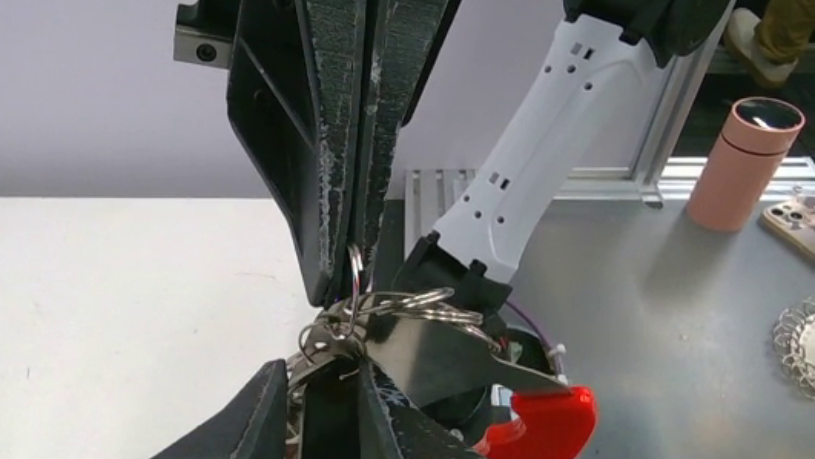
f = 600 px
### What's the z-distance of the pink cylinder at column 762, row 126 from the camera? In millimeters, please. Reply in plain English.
In this image, the depth of the pink cylinder at column 762, row 126 is roughly 586 mm.

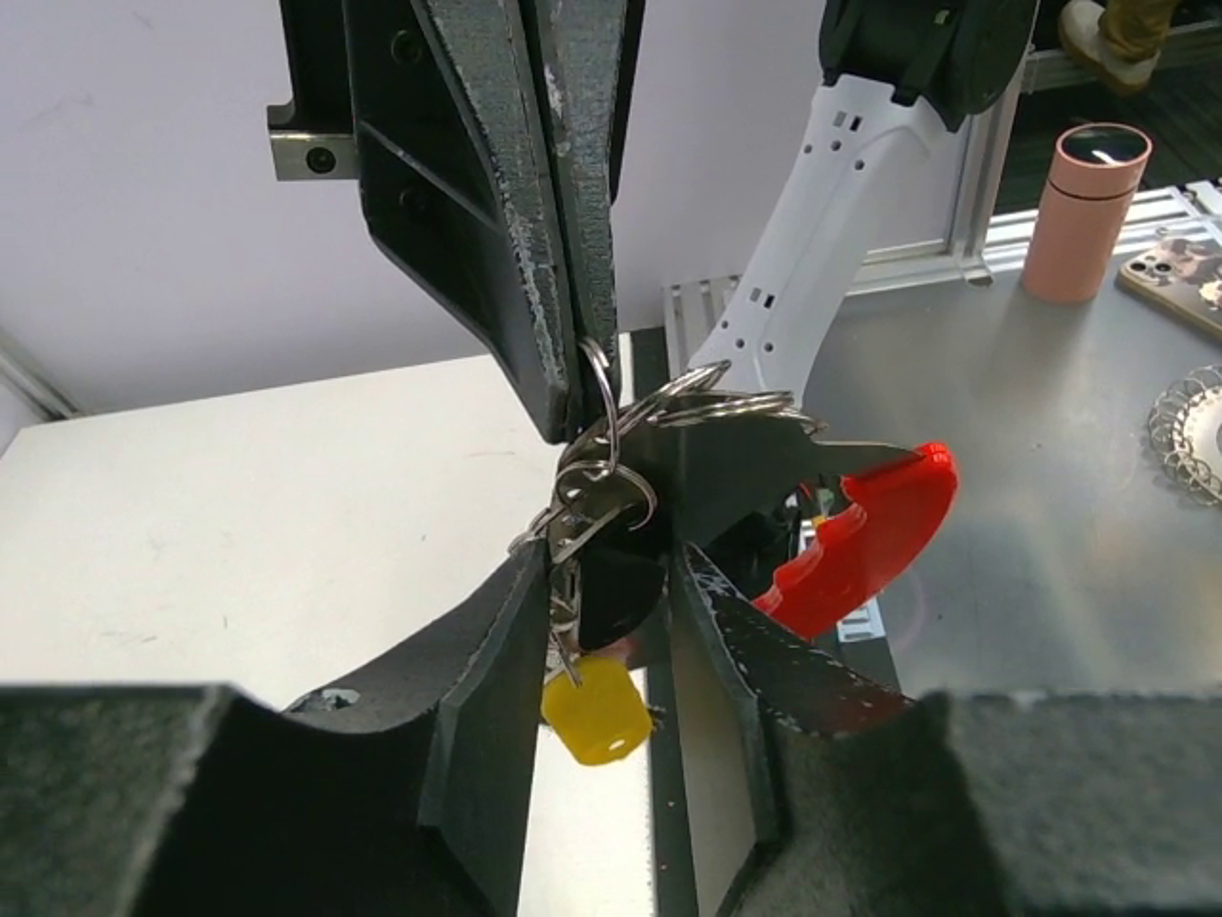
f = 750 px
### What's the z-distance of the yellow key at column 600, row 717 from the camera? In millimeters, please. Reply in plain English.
In this image, the depth of the yellow key at column 600, row 717 is roughly 169 mm.

